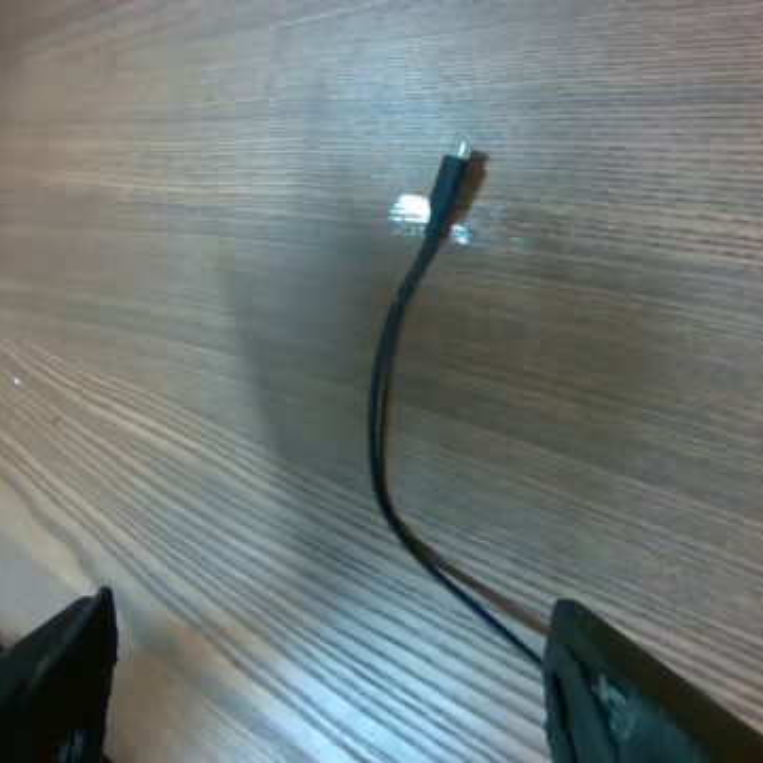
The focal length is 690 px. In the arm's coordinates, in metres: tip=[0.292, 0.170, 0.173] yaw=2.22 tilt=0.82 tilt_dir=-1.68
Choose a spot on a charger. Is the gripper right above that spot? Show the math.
Charger: at (380, 424)
Going straight down, the gripper lands at: (652, 523)
Error right in the picture: about -0.116 m
Error up in the picture: about 0.036 m
Picture right, in the arm's axes = (cos(yaw), sin(yaw)) = (cos(2.22), sin(2.22)) = (-0.605, 0.797)
Picture up, in the arm's axes = (-sin(yaw), cos(yaw)) = (-0.797, -0.605)
Move = error right * picture right + error up * picture up = -0.116 * (-0.605, 0.797) + 0.036 * (-0.797, -0.605) = (0.041, -0.114) m
New position = tip + move = (0.292, 0.170) + (0.041, -0.114) = (0.333, 0.056) m
Distance to move = sqrt(0.041^2 + (-0.114)^2) = 0.121 m
Lined up (within 0.02 m)? 0.121 >= 0.02, so no
